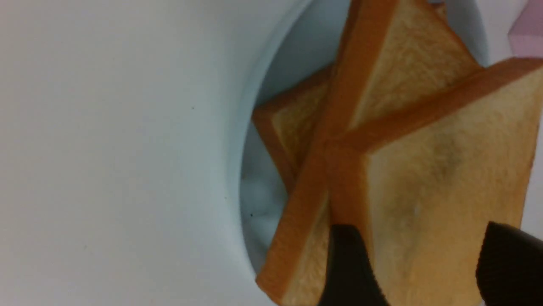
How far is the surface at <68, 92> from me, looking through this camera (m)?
About 0.124m
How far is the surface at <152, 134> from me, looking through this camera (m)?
About 0.144m
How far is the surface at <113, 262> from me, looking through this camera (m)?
About 0.147m
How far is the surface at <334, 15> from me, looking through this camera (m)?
About 0.172m
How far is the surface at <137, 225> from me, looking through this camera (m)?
About 0.149m
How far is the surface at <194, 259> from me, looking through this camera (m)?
About 0.170m
